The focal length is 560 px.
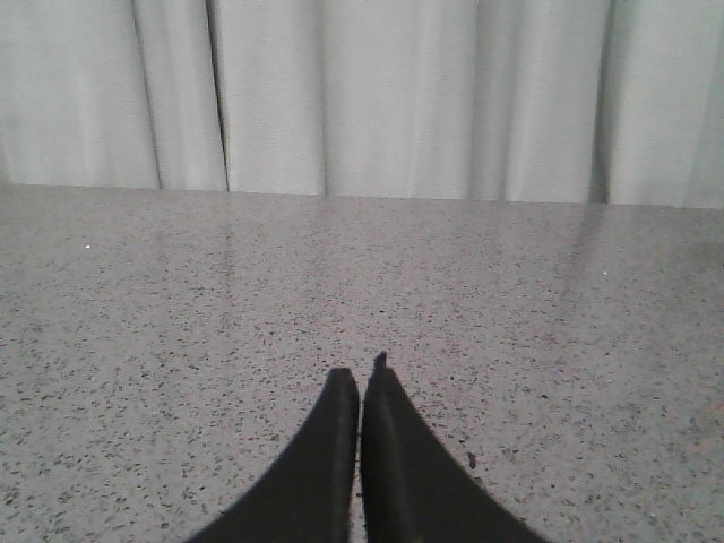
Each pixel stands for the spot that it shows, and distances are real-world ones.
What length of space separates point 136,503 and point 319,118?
44.9 centimetres

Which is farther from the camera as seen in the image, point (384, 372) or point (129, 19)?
point (129, 19)

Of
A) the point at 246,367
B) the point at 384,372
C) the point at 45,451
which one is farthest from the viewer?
the point at 246,367

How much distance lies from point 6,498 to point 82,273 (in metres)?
0.22

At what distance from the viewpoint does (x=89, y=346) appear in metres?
0.31

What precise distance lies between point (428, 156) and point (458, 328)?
28.9 centimetres

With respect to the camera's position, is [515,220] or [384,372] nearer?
[384,372]

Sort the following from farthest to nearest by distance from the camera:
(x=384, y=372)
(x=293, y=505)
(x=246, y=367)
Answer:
(x=246, y=367) → (x=384, y=372) → (x=293, y=505)

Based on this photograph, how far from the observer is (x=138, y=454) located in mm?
234

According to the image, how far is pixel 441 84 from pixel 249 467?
0.43m

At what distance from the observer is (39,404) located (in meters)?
0.26

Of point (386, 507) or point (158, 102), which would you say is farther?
point (158, 102)

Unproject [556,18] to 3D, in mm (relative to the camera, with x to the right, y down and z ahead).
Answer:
(189, -225, 550)

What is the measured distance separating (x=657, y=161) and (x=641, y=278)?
0.23m

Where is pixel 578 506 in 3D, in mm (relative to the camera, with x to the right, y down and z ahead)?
(83, 99, 216)

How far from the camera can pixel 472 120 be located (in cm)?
58.5

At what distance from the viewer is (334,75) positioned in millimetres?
590

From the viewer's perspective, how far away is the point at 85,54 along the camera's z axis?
0.55 metres

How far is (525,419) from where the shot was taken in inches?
10.35

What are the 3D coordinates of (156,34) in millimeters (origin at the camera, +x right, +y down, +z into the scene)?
(-203, -211, 554)

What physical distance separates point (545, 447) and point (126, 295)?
10.69 inches

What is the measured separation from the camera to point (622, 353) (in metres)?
0.32

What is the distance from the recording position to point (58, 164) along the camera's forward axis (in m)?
0.60
